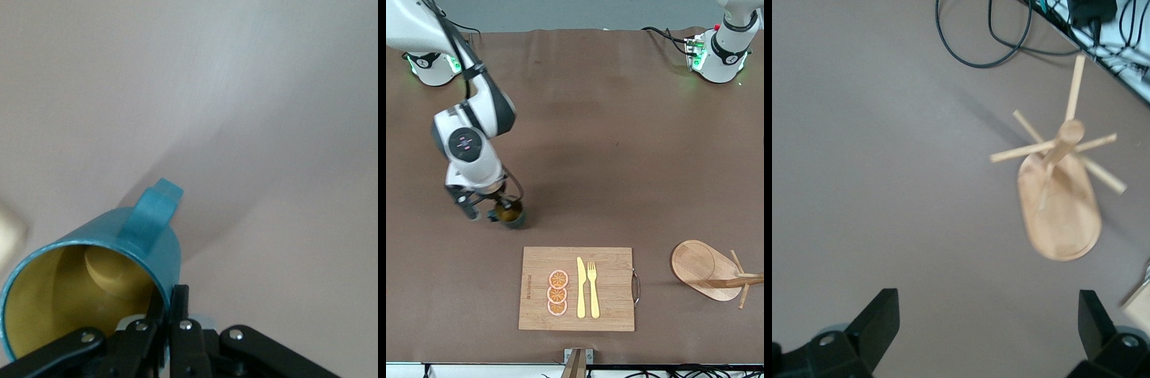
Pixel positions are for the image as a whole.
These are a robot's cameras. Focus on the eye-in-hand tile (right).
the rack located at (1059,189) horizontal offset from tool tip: 10.9 centimetres right.
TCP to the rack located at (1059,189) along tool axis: 42.4 centimetres.
